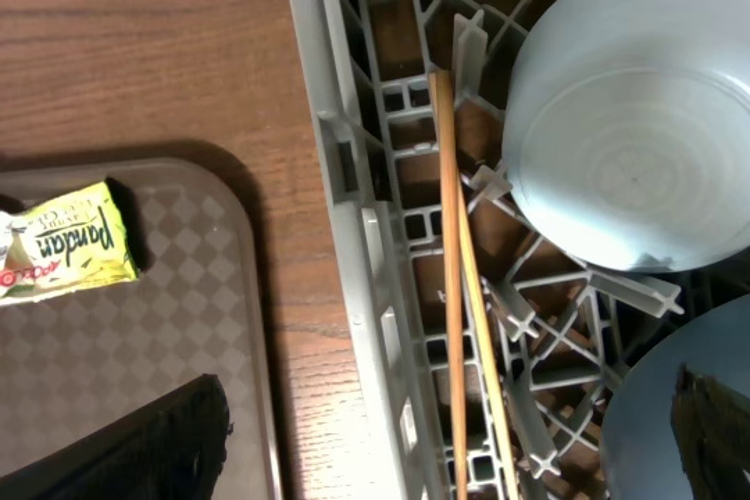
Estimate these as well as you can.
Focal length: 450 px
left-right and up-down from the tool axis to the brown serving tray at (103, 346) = 19.6 centimeters left; 8.8 centimeters down
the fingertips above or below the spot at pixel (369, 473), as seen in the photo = Above
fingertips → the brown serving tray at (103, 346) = 25.6 centimeters
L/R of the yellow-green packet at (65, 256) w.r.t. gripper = Left
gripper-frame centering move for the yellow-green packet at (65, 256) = 20.8 centimeters left; 3.5 centimeters down
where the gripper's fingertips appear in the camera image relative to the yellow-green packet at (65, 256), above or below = Below
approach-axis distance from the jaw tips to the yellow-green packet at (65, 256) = 14.9 centimeters
